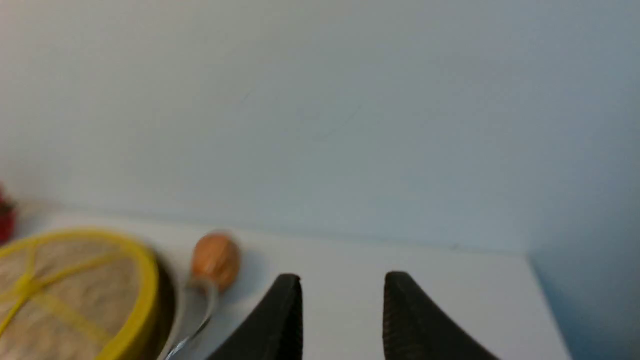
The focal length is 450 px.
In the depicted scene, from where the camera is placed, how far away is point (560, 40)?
51.7 cm

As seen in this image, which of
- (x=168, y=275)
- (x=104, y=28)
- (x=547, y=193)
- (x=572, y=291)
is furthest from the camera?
(x=572, y=291)

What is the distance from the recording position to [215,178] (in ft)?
2.181

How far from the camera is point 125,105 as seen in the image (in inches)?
24.43

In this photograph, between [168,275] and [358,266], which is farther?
[358,266]

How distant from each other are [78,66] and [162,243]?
264mm

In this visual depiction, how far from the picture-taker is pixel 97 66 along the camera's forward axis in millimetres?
595

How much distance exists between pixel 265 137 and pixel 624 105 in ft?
1.477

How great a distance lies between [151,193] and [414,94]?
0.414 metres

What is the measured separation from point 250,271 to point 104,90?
0.314m

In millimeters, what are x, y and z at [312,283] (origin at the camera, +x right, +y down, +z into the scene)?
(-23, 128, 610)

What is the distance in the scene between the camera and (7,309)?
421mm

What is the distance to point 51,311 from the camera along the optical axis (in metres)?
0.422

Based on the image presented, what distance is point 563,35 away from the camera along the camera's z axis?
0.514 metres

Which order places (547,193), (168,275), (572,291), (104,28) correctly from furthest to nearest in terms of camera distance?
1. (572,291)
2. (547,193)
3. (104,28)
4. (168,275)

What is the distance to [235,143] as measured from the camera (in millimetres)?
633

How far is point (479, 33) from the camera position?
0.523m

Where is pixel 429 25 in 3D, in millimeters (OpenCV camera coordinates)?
(115, -188, 524)

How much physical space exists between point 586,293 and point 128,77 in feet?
2.432

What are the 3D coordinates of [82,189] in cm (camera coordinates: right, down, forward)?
(-37.8, 0.2, 69.9)

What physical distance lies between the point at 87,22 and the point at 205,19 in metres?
0.153

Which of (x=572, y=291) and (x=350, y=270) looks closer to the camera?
(x=350, y=270)

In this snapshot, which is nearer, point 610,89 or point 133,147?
point 610,89
